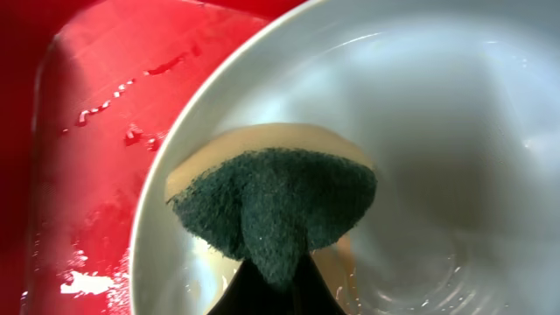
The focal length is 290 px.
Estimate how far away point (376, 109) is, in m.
0.092
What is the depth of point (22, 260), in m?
0.095
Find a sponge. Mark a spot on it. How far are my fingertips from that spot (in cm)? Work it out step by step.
Where the fingertips would meet: at (277, 258), depth ≈ 9.5 cm
Sponge: at (276, 195), depth ≈ 7.5 cm
Forward = object depth − fingertip depth = 7.5 − 9.5 = -2.0 cm
Right of the fingertips ≈ 0.0 cm
Down from the fingertips ≈ -2.4 cm
Total distance = √(forward² + right² + down²) = √((-2.0)² + 0.0² + (-2.4)²) = 3.1 cm
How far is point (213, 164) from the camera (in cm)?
7.8
